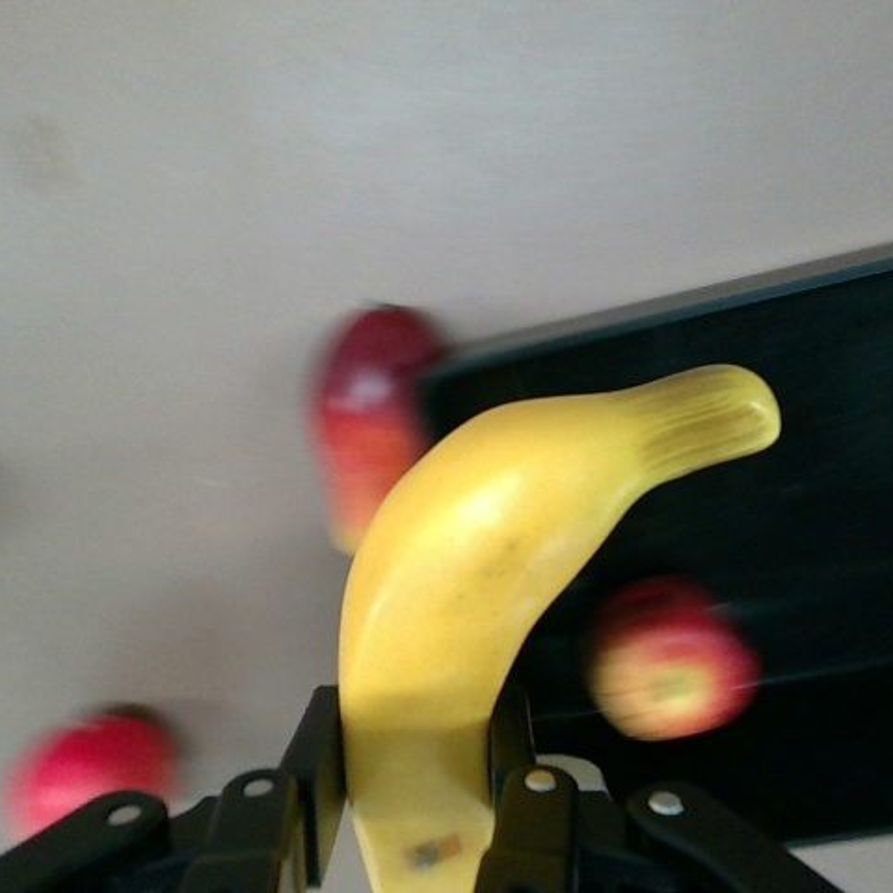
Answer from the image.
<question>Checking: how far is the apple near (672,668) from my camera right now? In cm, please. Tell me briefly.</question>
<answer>The apple near (672,668) sits 32.9 cm from the camera.</answer>
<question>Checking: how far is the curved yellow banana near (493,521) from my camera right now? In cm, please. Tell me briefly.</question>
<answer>The curved yellow banana near (493,521) sits 13.9 cm from the camera.</answer>
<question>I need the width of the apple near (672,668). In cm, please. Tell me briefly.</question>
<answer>The apple near (672,668) has a width of 7.3 cm.</answer>
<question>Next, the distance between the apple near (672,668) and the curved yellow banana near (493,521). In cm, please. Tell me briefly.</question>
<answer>Going straight from the apple near (672,668) to the curved yellow banana near (493,521) covers 22.6 cm.</answer>
